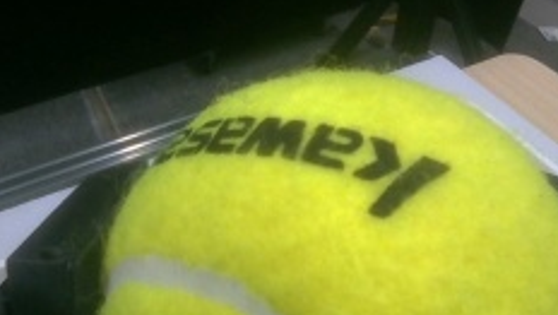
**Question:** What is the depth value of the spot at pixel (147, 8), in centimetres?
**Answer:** About 116.0 cm

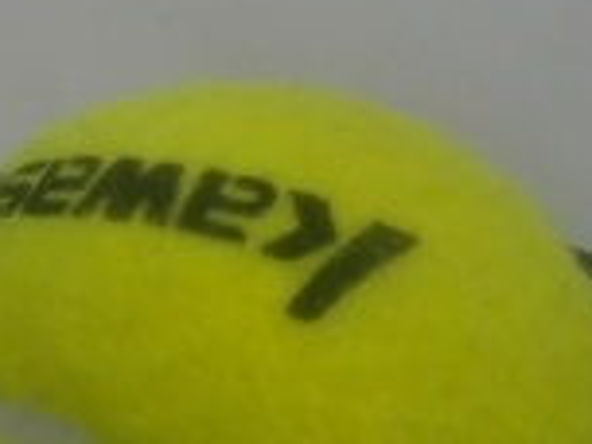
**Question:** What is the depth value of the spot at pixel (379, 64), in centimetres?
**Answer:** About 17.8 cm

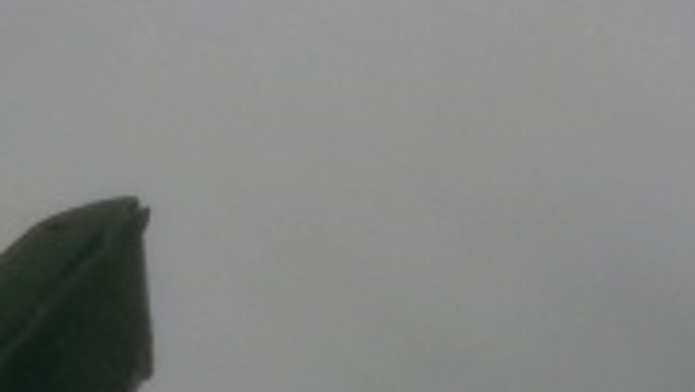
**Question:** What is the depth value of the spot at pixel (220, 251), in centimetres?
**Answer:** About 22.7 cm

